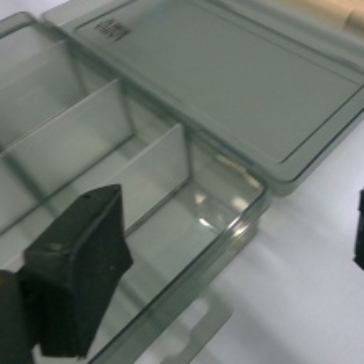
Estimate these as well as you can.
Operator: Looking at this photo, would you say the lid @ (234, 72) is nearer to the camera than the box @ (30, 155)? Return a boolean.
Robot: False
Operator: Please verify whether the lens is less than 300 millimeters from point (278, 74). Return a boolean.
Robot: True
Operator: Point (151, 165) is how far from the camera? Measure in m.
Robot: 0.158 meters.
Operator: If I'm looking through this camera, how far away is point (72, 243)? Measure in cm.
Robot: 7.0 centimeters.
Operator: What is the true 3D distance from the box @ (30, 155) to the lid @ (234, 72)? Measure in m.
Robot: 0.140 meters.
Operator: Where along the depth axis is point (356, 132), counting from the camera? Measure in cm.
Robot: 19.8 centimeters.
